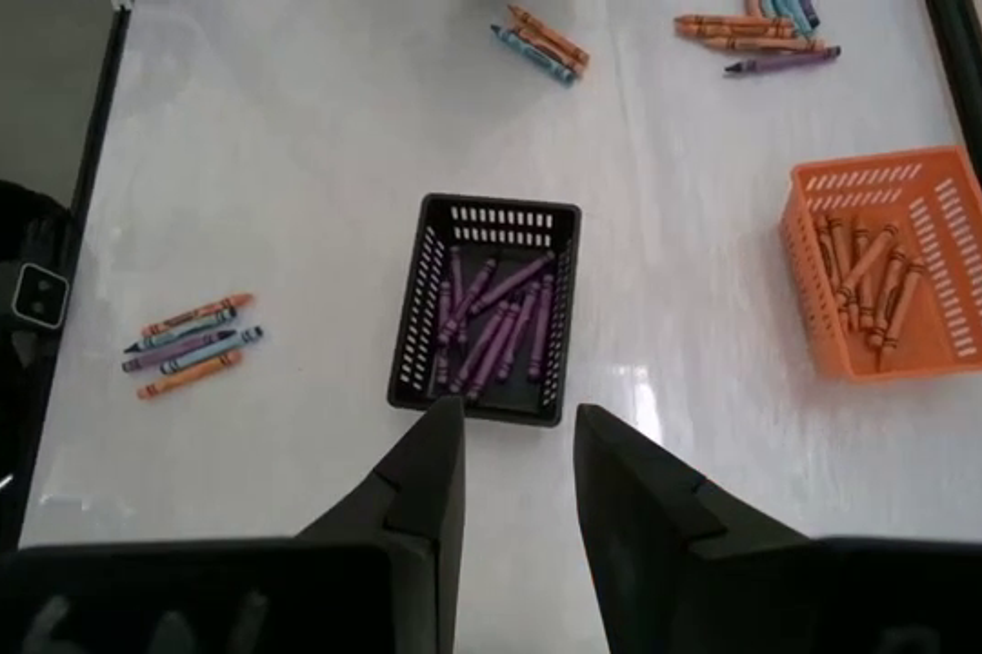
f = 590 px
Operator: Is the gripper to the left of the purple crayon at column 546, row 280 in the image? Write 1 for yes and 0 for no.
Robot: 1
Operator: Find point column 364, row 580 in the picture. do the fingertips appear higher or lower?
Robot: Higher
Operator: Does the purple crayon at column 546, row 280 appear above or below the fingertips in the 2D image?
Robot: Above
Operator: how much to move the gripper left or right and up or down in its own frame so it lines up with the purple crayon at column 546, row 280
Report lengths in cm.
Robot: 5.0 cm to the right / 6.6 cm down
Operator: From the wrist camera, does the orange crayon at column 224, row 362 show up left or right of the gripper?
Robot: Left
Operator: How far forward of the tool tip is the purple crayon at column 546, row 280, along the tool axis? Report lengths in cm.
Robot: 32.7 cm
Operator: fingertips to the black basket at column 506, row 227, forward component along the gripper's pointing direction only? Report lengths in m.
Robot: 0.335 m
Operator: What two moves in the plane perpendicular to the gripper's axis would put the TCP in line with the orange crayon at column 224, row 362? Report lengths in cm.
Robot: 19.6 cm to the left / 12.9 cm down
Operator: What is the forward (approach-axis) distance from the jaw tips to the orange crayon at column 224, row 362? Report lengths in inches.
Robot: 12.5 in
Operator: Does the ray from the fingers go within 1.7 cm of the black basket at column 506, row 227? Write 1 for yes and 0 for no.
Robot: 0
